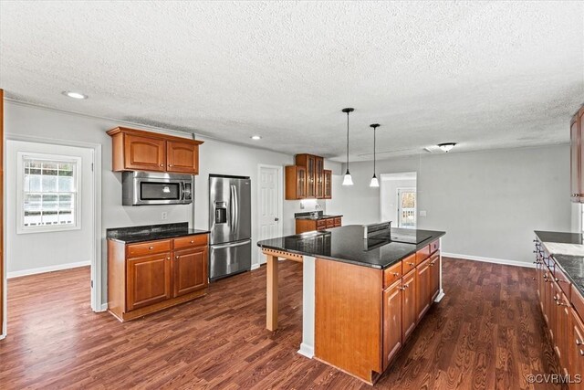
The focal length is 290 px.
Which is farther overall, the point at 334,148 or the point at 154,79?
the point at 334,148

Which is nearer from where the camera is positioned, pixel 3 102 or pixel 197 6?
pixel 197 6

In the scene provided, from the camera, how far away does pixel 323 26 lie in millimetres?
1581

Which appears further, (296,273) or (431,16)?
(296,273)

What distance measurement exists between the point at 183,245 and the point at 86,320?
1.30 meters

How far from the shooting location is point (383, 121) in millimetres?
3627

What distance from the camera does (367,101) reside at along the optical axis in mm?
2852

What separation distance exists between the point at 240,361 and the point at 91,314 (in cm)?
216

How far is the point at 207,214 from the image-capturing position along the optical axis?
4.65 metres

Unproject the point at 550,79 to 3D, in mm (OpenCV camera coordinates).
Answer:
(2082, -925, 2301)

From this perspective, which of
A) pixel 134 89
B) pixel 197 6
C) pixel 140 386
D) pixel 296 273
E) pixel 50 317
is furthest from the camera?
pixel 296 273

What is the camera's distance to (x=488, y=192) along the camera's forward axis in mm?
5910

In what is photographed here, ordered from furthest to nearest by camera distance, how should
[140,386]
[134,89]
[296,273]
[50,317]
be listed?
1. [296,273]
2. [50,317]
3. [134,89]
4. [140,386]

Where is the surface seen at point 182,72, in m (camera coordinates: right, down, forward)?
(-0.85, -0.95, 2.22)

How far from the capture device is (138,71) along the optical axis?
2.19m

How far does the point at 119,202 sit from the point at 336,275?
2.94 meters

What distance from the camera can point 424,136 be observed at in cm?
450

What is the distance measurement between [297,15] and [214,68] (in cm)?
90

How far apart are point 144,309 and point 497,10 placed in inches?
160

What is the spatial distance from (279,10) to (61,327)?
3.74 m

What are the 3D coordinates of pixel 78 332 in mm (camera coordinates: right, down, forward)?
(-2226, 1424, 2975)

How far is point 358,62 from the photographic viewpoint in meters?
2.01

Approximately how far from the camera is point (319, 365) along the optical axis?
241 cm
